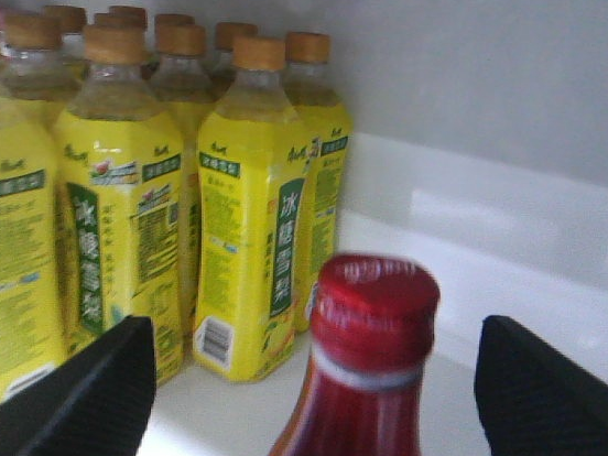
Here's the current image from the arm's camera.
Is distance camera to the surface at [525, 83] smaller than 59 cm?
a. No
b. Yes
b
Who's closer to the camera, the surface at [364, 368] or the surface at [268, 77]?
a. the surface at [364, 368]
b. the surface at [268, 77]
a
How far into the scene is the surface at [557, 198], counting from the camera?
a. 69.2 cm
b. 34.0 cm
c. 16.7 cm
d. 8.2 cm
b
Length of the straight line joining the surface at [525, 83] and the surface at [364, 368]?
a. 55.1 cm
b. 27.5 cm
b
